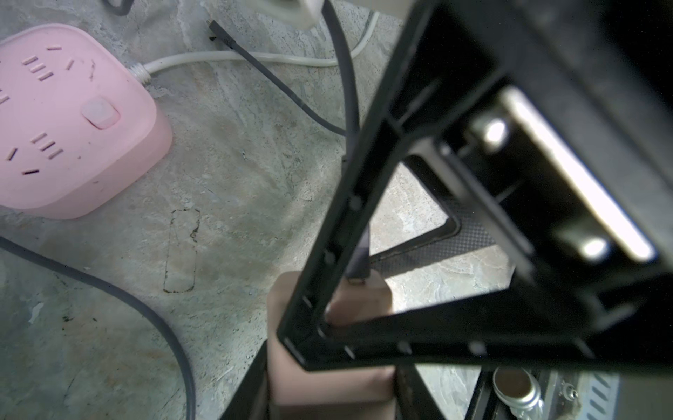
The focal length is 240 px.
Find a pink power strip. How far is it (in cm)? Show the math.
Position in the image: (87, 133)
Edge pixels: (86, 33), (86, 213)
Span in the image = 213 - 33 = 180 px
Real span ~ 10.9 cm
Depth = focal length * real span / span in the image = 240 * 10.9 / 180 = 14.5 cm
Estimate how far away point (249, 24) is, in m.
0.21
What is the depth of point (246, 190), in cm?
18.4
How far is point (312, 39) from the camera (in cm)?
22.8
